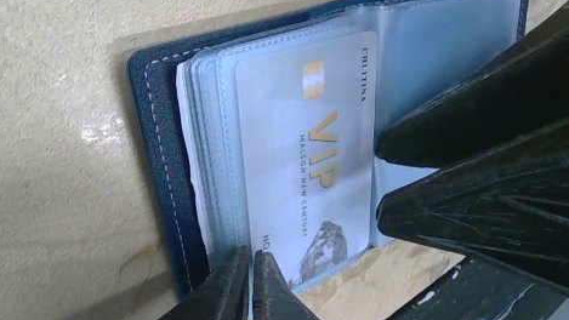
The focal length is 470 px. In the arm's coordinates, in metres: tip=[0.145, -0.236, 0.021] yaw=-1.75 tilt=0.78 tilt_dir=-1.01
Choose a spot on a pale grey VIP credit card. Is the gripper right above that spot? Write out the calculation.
Pale grey VIP credit card: pixel (307, 97)
Spot straight below the gripper: (230, 244)
Gap right in the picture ~ 0.022 m
Gap up in the picture ~ 0.049 m
Picture right, in the arm's axes = (cos(yaw), sin(yaw)) = (cos(-1.75), sin(-1.75)) = (-0.178, -0.984)
Picture up, in the arm's axes = (-sin(yaw), cos(yaw)) = (0.984, -0.178)
Move = gap right * picture right + gap up * picture up = 0.022 * (-0.178, -0.984) + 0.049 * (0.984, -0.178) = (0.044, -0.030) m
New position = tip + move = (0.145, -0.236) + (0.044, -0.030) = (0.189, -0.266) m
Distance to move = sqrt(0.044**2 + (-0.030)**2) = 0.053 m
Lined up (within 0.02 m)? 0.053 >= 0.02, so no
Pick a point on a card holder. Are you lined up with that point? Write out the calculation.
Card holder: pixel (439, 32)
Spot straight below the gripper: (230, 244)
Gap right in the picture ~ 0.078 m
Gap up in the picture ~ 0.067 m
Picture right, in the arm's axes = (cos(yaw), sin(yaw)) = (cos(-1.75), sin(-1.75)) = (-0.178, -0.984)
Picture up, in the arm's axes = (-sin(yaw), cos(yaw)) = (0.984, -0.178)
Move = gap right * picture right + gap up * picture up = 0.078 * (-0.178, -0.984) + 0.067 * (0.984, -0.178) = (0.052, -0.089) m
New position = tip + move = (0.145, -0.236) + (0.052, -0.089) = (0.197, -0.325) m
Distance to move = sqrt(0.052**2 + (-0.089)**2) = 0.103 m
Lined up (within 0.02 m)? 0.103 >= 0.02, so no
